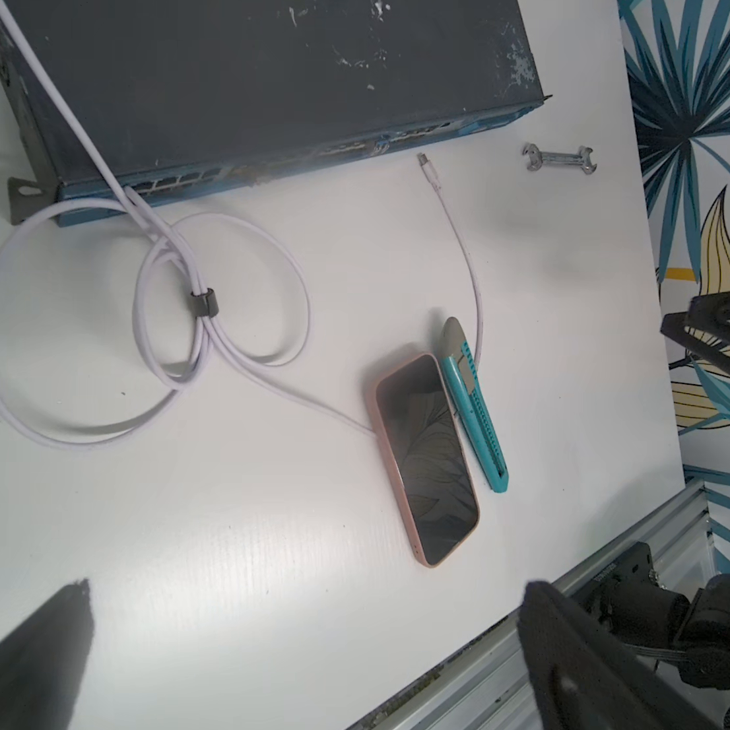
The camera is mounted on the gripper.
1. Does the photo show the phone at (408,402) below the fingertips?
No.
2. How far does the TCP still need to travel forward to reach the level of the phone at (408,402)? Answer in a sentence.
Looking down the gripper's axis, the fingertips are behind the phone at (408,402) by 22.8 centimeters.
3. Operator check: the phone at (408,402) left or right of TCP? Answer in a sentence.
In the photo, the phone at (408,402) is found to the right of the gripper.
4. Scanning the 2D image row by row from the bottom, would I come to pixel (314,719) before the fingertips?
Yes.
